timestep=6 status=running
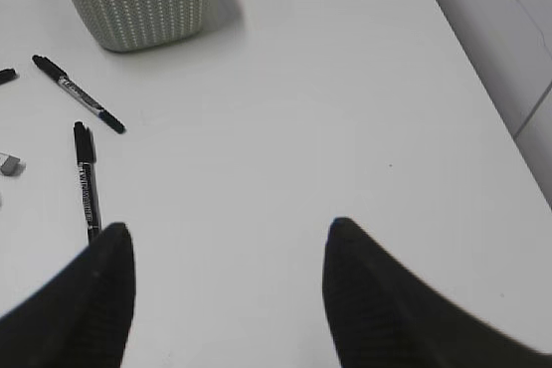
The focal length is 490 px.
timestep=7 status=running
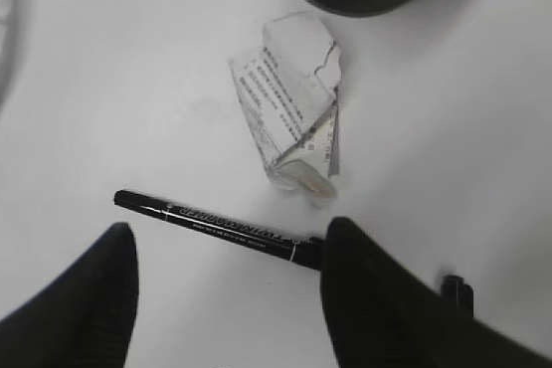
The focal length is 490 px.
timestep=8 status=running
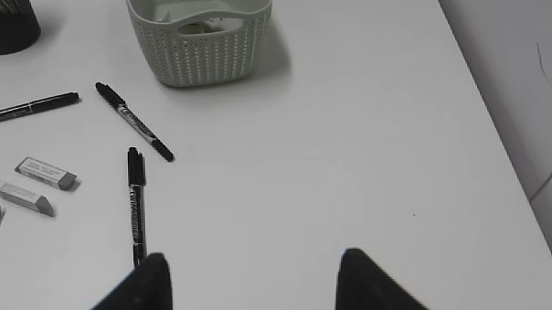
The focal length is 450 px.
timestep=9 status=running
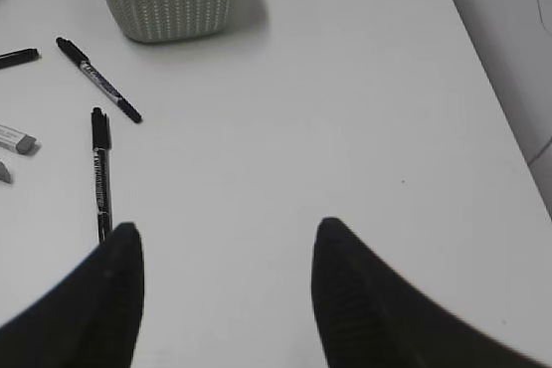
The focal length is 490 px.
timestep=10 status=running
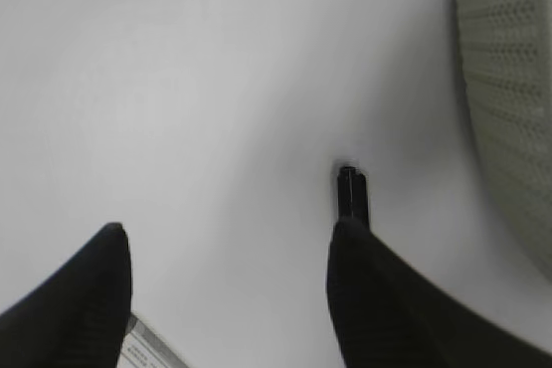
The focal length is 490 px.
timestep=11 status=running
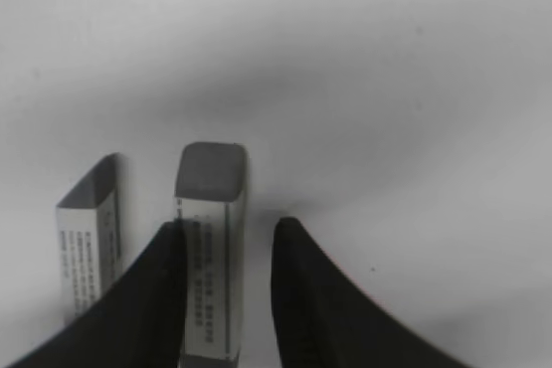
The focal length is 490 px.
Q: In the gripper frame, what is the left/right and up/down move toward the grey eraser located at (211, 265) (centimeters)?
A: left by 0.5, then down by 0.1
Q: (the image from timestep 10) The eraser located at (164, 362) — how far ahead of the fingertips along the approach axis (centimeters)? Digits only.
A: 8.7
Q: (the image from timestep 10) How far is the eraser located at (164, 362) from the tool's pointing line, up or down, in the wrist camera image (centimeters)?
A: down by 12.8
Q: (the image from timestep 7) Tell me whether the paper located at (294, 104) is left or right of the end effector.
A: right
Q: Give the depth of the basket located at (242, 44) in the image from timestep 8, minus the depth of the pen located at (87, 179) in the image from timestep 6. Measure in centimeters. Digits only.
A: 6.5
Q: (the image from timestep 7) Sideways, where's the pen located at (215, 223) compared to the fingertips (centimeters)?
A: left by 0.6
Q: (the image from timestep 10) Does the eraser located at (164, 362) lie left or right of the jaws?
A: left
